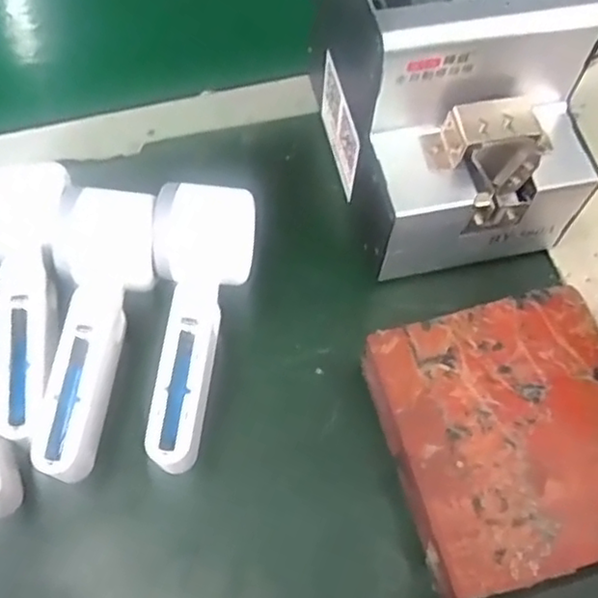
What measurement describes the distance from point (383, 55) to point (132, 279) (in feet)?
0.611

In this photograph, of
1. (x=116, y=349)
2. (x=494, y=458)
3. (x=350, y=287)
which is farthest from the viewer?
(x=350, y=287)

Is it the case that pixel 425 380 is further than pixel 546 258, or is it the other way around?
pixel 546 258

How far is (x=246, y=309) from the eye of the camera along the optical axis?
0.418m

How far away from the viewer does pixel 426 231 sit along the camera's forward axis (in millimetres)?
381

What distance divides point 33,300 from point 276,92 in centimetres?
23.6

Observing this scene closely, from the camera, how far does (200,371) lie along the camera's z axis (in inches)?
14.27

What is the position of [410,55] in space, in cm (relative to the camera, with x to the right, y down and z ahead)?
(5.5, -11.9, 33.7)

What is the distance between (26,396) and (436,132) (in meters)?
0.262

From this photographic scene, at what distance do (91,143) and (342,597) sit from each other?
33.5 centimetres

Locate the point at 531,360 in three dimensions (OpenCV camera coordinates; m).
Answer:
(0.128, 0.034, 0.368)

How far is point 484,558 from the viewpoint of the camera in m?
0.321

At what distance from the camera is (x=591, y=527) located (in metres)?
0.329

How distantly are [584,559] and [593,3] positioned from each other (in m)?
0.276

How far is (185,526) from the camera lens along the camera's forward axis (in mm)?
363

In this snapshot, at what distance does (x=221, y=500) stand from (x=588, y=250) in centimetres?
28.5

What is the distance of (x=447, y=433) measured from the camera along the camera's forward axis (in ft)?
1.145

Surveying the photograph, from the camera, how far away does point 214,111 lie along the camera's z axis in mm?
504

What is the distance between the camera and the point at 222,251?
405mm

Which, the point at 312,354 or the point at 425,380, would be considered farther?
the point at 312,354

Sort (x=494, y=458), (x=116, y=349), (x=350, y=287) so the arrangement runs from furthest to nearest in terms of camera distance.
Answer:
(x=350, y=287)
(x=116, y=349)
(x=494, y=458)

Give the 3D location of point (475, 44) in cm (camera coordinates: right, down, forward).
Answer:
(8.9, -12.7, 34.3)
